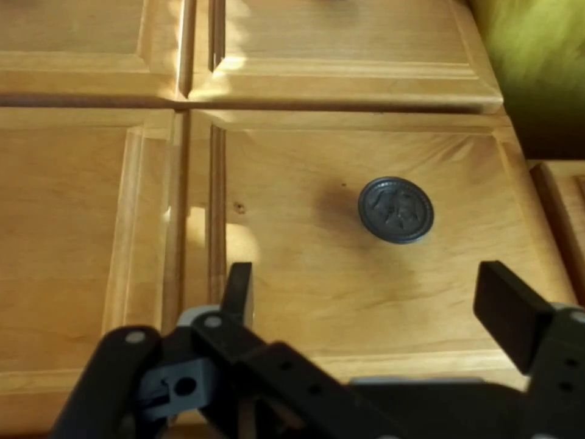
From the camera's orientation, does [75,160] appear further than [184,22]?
No

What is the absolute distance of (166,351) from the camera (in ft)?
0.366

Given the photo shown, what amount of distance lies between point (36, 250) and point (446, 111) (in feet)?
0.709

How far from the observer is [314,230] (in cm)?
19.4

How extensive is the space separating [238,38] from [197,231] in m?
0.118

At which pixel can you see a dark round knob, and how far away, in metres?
(396, 210), 0.181 metres

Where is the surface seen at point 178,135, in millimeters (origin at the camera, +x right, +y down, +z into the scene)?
(-56, -41, 219)

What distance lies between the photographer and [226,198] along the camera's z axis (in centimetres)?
19.8

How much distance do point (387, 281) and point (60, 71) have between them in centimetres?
19.1

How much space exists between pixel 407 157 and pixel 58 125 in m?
0.168

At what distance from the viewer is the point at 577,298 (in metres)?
0.201

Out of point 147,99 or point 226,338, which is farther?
point 147,99

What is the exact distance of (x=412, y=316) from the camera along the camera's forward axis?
0.595 ft

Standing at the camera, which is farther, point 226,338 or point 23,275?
point 23,275

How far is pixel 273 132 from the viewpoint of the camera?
21.8 centimetres

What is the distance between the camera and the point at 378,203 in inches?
7.13

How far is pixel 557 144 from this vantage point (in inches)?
14.49

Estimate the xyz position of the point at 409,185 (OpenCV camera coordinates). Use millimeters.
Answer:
(49, -14, 187)
